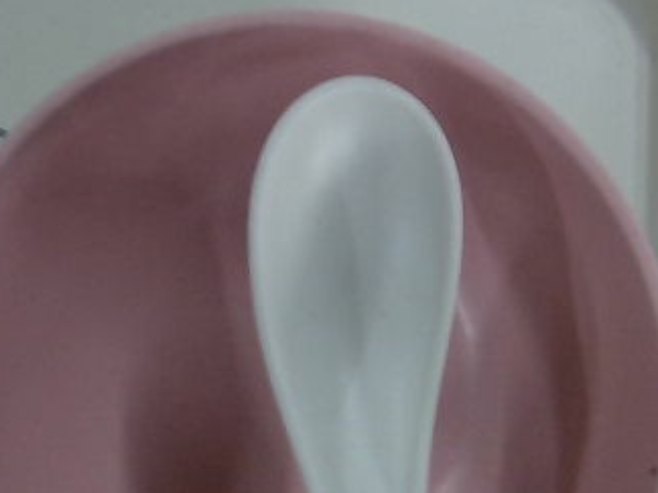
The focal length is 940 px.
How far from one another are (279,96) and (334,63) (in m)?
0.01

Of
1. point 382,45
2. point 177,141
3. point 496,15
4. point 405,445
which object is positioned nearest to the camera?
point 405,445

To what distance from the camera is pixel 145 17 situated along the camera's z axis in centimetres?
27.1

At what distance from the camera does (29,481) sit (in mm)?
189

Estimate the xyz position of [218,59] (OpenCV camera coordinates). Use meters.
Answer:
(-0.021, -0.036, 0.179)

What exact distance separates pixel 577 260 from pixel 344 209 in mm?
63

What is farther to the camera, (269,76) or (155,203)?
(155,203)

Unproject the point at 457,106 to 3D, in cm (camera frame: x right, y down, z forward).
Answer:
(2.6, -2.8, 18.9)

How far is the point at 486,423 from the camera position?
0.22 m

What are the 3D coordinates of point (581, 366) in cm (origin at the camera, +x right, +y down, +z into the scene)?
(5.4, 2.6, 20.3)

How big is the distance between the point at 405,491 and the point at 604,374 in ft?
0.21

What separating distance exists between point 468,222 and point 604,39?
0.334 ft

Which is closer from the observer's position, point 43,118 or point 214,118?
point 43,118

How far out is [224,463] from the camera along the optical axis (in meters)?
0.22

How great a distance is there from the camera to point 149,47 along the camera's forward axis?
17.3 centimetres

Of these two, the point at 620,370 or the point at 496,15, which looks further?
the point at 496,15

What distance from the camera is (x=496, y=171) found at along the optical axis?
20.0 cm

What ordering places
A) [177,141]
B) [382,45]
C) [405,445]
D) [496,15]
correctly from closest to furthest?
[405,445], [382,45], [177,141], [496,15]

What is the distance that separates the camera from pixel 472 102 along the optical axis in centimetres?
18.7

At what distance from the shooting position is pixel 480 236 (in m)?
0.21

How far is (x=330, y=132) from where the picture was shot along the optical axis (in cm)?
16.6

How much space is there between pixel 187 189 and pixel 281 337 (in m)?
0.06

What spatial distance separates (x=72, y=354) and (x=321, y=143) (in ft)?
0.26
